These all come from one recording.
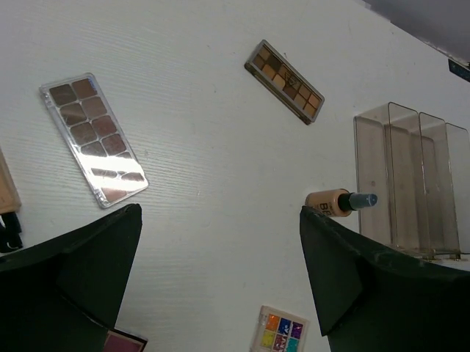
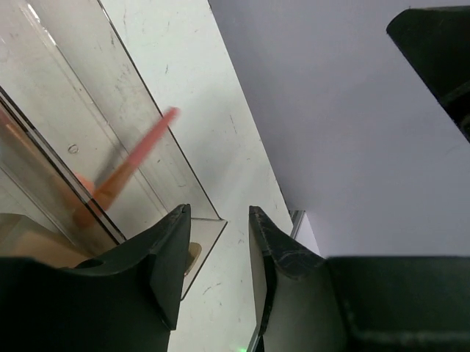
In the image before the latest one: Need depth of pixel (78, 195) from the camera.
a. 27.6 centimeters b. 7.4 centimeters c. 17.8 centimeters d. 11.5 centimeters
a
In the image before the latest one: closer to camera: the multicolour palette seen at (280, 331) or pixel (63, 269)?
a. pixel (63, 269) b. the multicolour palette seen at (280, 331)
a
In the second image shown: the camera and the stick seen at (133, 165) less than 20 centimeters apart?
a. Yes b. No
b
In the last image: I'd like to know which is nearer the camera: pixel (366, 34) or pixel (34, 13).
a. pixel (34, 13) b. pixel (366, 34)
a
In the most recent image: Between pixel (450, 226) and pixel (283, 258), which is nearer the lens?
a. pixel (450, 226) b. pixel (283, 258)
b
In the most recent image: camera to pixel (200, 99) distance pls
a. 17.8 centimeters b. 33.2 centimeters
b
